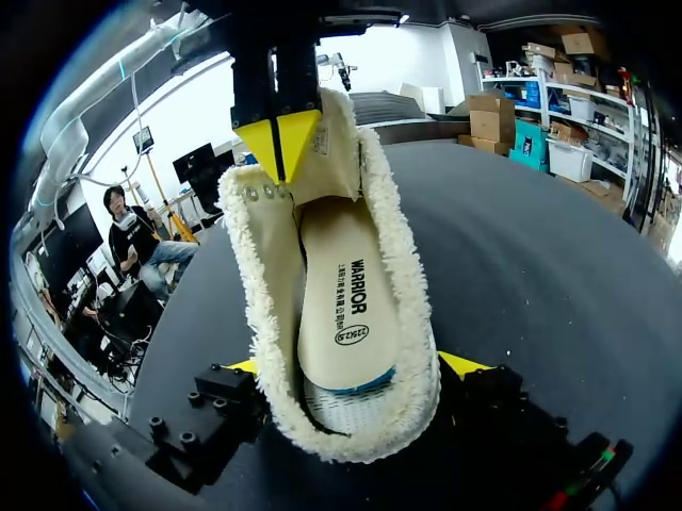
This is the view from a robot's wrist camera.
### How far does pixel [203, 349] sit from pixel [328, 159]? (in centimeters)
16.6

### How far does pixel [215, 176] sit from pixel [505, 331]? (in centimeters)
305.1

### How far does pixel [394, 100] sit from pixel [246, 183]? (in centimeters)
293.3

